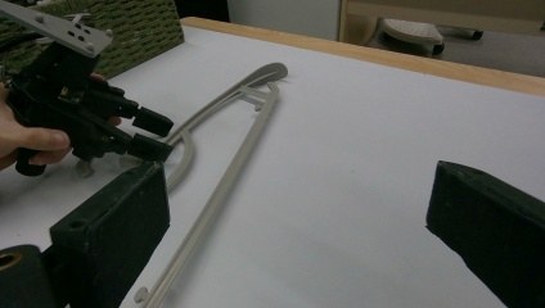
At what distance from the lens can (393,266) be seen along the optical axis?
201 mm

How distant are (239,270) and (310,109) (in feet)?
0.696

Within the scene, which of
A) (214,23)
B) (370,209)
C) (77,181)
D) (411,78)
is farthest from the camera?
(214,23)

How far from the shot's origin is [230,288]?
199 millimetres

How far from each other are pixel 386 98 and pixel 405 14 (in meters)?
1.161

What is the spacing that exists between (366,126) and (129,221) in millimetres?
291

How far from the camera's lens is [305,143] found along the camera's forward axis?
0.998 ft

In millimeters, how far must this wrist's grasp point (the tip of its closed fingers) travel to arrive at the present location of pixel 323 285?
123

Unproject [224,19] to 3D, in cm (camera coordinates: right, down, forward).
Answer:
(-26.0, -73.0, 151.5)

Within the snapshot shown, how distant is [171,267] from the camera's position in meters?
0.212

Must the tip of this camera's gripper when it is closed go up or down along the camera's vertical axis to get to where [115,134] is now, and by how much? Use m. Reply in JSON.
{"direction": "up", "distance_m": 0.025}

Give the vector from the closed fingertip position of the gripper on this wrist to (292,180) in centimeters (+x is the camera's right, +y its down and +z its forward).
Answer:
(1.1, 1.9, 15.6)

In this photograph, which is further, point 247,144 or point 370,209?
point 247,144

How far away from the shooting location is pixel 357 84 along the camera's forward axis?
0.382 m

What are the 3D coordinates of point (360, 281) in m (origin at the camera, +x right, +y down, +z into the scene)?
(0.062, 0.090, 0.195)

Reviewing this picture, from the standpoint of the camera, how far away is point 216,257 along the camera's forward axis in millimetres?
218

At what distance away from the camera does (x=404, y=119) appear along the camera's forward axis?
1.044ft

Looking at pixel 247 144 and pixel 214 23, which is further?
pixel 214 23

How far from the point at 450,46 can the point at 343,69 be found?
66.44 inches

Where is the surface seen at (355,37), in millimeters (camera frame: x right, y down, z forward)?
(479, -668, 1600)

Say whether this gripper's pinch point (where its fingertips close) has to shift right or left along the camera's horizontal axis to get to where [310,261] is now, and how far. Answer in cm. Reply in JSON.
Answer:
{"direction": "right", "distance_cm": 2.0}

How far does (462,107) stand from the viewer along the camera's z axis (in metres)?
0.326

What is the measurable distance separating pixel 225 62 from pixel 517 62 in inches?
69.50

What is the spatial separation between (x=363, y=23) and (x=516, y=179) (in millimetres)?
1607

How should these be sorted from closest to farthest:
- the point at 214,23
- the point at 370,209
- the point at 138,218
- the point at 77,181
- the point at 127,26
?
1. the point at 138,218
2. the point at 370,209
3. the point at 77,181
4. the point at 127,26
5. the point at 214,23

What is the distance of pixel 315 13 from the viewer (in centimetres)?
145.8

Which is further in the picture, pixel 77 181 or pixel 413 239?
pixel 77 181
